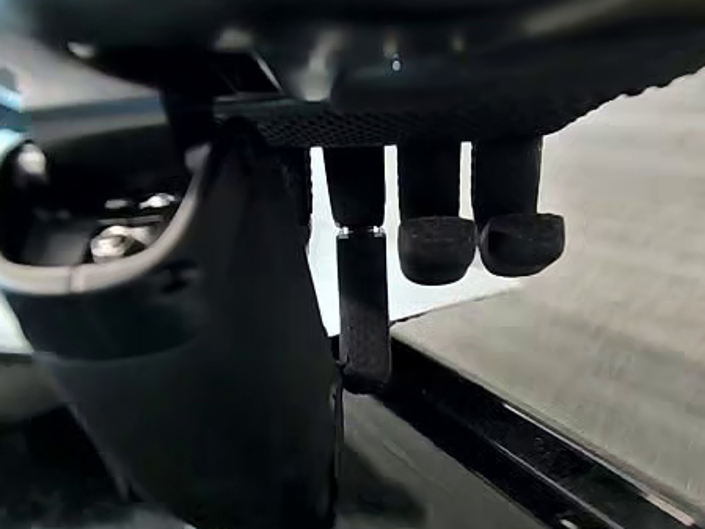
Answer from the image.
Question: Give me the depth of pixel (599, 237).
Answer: 0.594 meters.

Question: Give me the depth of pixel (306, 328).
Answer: 0.077 meters.

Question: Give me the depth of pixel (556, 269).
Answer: 0.627 meters.

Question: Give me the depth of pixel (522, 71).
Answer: 0.053 meters.

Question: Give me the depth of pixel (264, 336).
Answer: 0.068 meters.

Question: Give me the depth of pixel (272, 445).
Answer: 0.073 meters.

